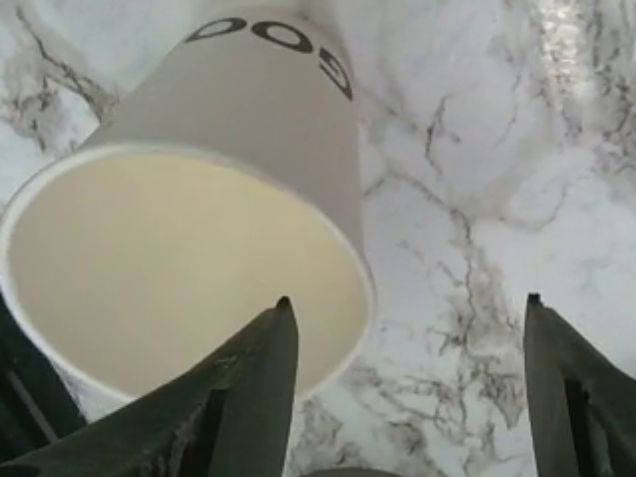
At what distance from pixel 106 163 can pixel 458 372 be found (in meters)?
0.21

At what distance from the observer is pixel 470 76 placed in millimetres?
266

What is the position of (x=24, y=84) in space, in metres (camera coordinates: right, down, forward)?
(-0.102, -0.055, 0.292)

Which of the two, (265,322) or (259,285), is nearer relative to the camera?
(265,322)

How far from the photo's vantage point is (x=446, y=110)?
276 mm

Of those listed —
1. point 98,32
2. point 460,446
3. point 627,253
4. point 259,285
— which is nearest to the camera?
point 259,285

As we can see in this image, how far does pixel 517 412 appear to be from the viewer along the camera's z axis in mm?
372

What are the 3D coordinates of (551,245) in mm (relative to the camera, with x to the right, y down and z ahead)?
(94, 3, 307)

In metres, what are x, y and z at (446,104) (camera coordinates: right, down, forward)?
(0.046, -0.048, 0.274)

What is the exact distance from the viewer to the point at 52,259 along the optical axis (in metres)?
0.20

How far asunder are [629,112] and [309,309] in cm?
13.8

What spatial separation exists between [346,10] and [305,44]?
2.6 cm

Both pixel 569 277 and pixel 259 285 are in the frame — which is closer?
pixel 259 285

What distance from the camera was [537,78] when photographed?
263 mm

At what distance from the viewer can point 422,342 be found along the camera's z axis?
349 millimetres

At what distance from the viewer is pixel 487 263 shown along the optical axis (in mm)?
316

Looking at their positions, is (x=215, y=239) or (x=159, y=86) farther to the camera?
(x=215, y=239)

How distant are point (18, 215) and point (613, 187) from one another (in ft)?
0.68

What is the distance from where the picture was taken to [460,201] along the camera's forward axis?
0.30m

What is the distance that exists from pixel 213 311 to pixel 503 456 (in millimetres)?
219

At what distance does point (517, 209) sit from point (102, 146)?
17.7 cm

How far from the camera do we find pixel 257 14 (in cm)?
25.2

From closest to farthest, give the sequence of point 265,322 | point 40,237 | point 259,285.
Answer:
point 265,322 < point 40,237 < point 259,285
